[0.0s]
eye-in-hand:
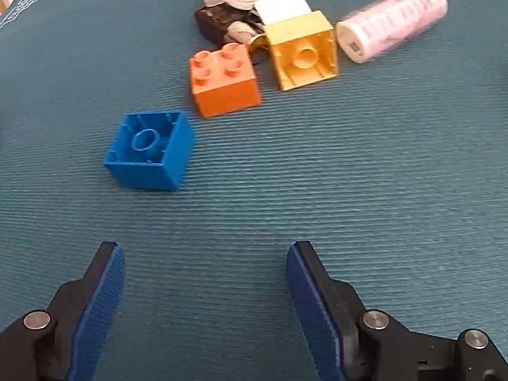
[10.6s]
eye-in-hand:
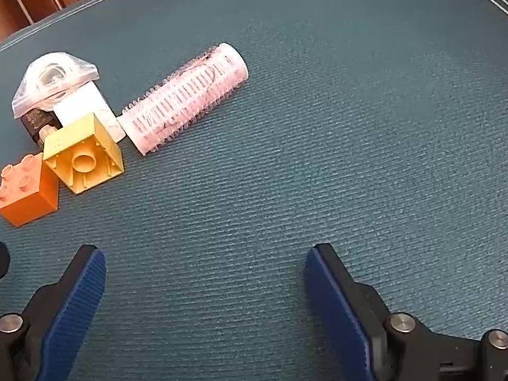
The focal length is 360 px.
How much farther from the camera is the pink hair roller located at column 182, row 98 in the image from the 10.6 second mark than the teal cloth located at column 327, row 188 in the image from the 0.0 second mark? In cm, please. 3.7 centimetres
